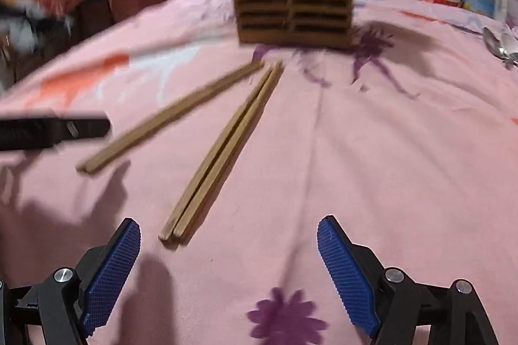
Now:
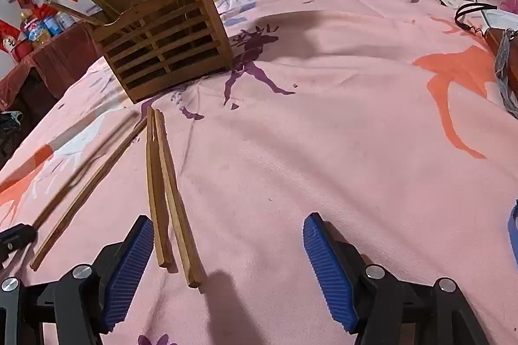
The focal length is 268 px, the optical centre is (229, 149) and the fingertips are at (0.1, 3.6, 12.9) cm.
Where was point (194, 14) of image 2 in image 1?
out of view
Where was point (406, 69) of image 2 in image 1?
[507, 122]
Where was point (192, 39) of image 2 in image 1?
[325, 10]
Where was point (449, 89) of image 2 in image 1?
out of view
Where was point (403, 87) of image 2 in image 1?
[503, 135]
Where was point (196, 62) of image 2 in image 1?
[319, 33]
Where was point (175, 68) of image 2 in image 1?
[299, 30]
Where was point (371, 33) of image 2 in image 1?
[476, 79]
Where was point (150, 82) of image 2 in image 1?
[268, 32]
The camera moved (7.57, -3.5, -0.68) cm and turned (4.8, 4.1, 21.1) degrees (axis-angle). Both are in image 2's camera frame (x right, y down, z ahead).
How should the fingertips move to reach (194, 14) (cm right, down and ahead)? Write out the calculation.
Match in image 1: out of view, so can't triangulate
Depth ≈ 26.6 cm
Right of the camera ≈ -3.9 cm
Down from the camera ≈ -14.9 cm
From the fingertips = (right, down, depth) - fingertips = (-3.9, -14.9, 26.6) - (0.1, 3.6, 12.9) = (-4.0, -18.5, 13.7) cm
Would closing now pinch that exact spot? no
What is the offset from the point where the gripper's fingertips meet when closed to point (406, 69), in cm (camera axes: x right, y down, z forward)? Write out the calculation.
Match in image 1: (507, 122)
Lens distortion: too large to triangulate
Depth ≈ 16.2 cm
Right of the camera ≈ 13.3 cm
Down from the camera ≈ -6.0 cm
From the fingertips = (right, down, depth) - fingertips = (13.3, -6.0, 16.2) - (0.1, 3.6, 12.9) = (13.2, -9.6, 3.3) cm
Would closing now pinch that exact spot? no
